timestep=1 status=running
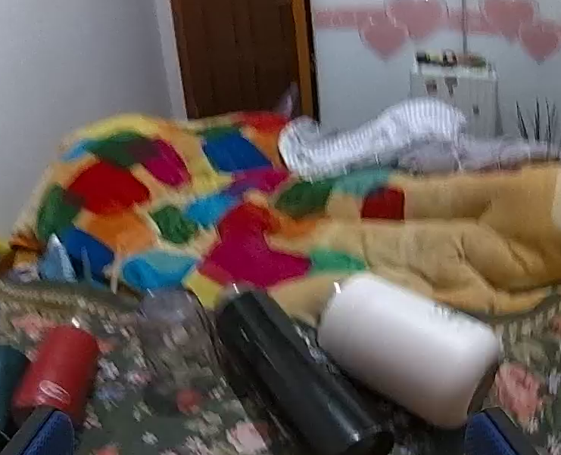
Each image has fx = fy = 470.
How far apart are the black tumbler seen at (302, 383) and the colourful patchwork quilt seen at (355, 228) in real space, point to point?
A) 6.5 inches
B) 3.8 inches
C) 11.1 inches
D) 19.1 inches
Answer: D
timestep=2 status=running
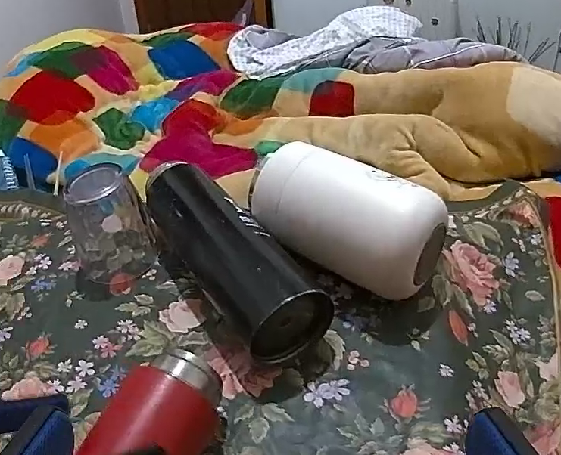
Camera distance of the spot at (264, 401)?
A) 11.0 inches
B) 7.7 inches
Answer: A
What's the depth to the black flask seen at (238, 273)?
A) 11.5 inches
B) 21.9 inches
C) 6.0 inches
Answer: A
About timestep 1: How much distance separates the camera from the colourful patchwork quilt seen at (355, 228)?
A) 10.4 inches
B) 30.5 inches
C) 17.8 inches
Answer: B
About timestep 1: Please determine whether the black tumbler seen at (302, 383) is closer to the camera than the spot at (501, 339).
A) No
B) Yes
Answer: B
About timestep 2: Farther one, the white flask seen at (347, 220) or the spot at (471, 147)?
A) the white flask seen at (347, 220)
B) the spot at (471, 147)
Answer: B
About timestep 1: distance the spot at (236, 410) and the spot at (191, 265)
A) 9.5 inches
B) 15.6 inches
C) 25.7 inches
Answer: B
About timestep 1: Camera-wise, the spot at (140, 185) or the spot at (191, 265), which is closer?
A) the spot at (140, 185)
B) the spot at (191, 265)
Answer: B
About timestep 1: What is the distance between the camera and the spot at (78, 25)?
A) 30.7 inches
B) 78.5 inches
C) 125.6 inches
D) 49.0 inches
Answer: B
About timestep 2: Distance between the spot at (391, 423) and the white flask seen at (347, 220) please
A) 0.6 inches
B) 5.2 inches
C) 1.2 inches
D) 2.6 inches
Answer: B
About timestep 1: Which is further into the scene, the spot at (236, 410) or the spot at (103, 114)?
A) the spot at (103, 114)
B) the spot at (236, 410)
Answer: A
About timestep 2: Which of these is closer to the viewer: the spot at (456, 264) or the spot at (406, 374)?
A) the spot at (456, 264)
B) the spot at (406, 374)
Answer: B
